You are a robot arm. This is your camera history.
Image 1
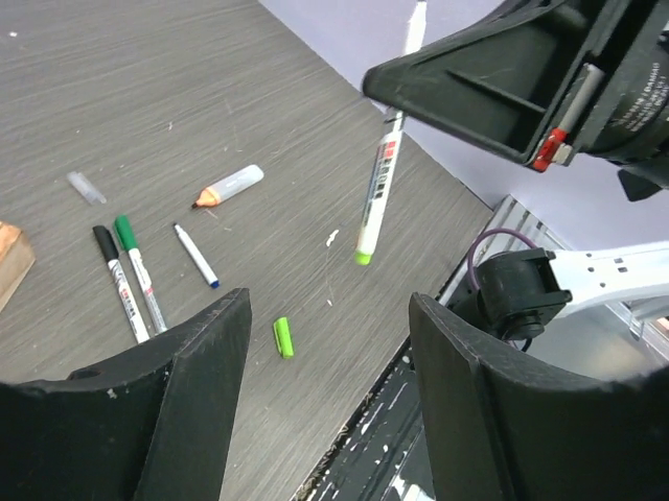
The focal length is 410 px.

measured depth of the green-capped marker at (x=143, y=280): 397 millimeters
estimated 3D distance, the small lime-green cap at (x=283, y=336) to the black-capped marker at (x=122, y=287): 162 millimeters
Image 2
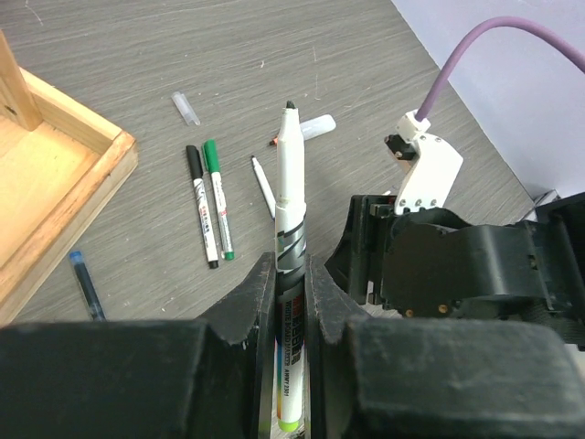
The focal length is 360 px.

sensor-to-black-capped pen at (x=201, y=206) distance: 385 millimeters
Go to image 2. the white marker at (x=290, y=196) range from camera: 109 millimeters
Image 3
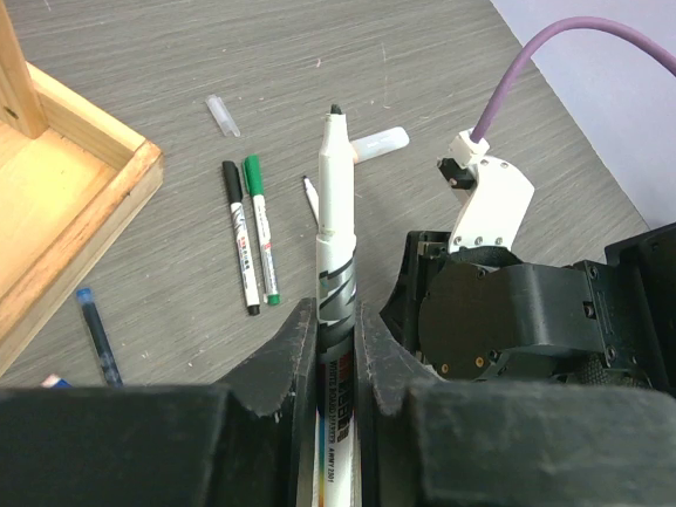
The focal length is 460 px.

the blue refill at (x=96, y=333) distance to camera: 331 millimeters
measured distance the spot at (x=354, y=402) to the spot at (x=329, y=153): 67 millimeters
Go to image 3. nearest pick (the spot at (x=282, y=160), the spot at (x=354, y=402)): the spot at (x=354, y=402)
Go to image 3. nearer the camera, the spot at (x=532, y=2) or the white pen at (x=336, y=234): the white pen at (x=336, y=234)
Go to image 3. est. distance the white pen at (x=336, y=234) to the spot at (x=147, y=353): 287 millimeters
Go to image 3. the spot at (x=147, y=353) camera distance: 345 millimeters
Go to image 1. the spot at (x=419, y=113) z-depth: 190 millimeters
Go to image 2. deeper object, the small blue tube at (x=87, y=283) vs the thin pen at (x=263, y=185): the thin pen
